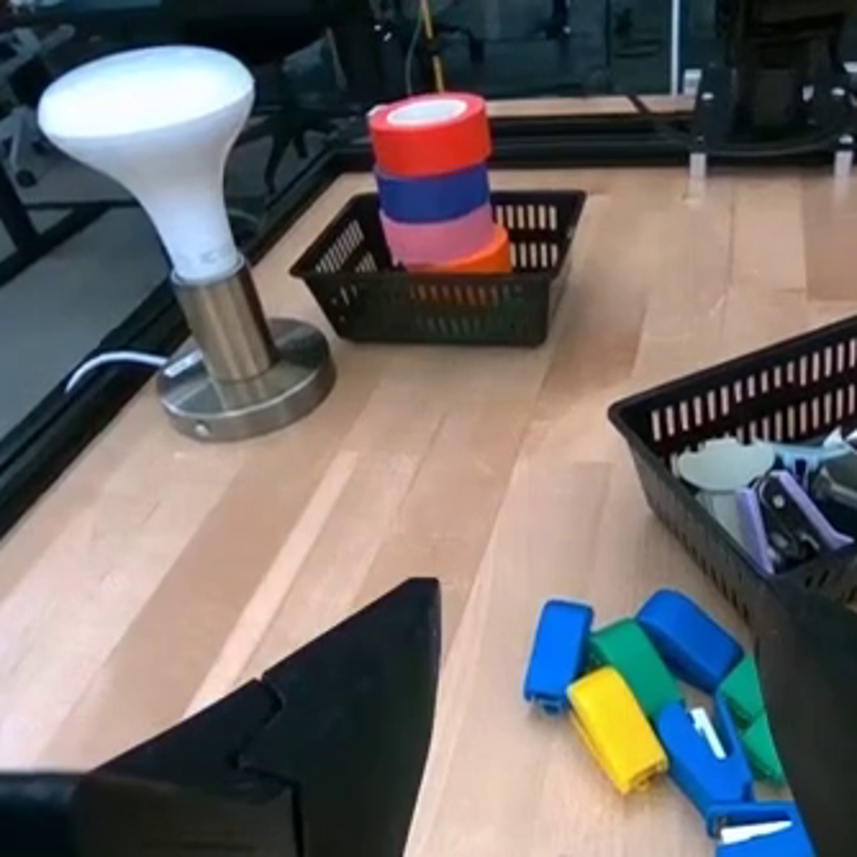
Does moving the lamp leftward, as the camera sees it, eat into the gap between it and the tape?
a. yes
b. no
b.
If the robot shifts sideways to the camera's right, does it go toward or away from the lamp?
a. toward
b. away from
b.
